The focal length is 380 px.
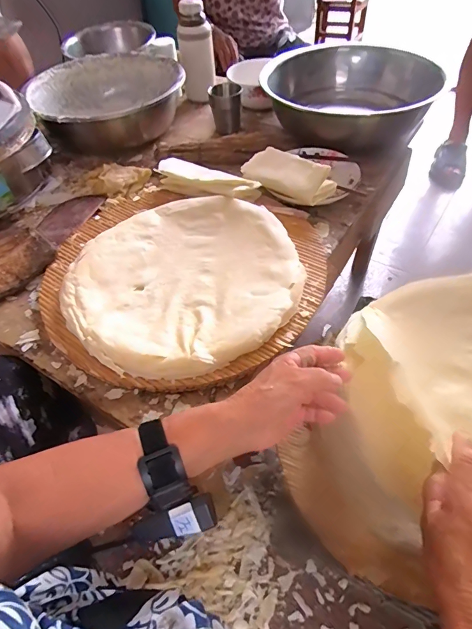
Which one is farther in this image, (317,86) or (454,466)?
(317,86)

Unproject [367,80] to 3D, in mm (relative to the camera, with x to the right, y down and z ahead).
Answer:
(303, -542, 885)

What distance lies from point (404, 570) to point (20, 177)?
85.9 cm

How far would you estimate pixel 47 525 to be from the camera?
29.0cm

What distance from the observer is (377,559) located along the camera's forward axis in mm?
479

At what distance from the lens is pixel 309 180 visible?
0.628m

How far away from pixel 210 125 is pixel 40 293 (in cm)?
64.6

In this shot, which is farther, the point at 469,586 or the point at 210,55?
the point at 210,55

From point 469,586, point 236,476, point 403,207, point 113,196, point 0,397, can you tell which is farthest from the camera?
point 403,207

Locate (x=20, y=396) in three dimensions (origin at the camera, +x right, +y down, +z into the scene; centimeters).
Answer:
(-28.2, 10.7, 50.1)

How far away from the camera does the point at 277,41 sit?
4.954 ft

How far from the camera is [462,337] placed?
490 mm

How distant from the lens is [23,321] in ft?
1.818

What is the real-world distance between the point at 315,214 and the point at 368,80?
45.8 cm

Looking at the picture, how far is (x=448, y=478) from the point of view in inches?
12.74

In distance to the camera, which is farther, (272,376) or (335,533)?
(335,533)

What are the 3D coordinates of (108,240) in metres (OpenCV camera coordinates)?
(-0.200, -0.116, 0.599)

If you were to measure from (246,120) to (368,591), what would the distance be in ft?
3.348

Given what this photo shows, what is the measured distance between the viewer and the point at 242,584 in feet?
2.334

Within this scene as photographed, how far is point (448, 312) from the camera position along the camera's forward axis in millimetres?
504

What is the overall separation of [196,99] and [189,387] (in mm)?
893

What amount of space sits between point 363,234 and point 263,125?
14.08 inches

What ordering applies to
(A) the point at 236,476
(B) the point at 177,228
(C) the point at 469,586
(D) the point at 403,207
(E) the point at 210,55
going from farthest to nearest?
(D) the point at 403,207, (E) the point at 210,55, (A) the point at 236,476, (B) the point at 177,228, (C) the point at 469,586
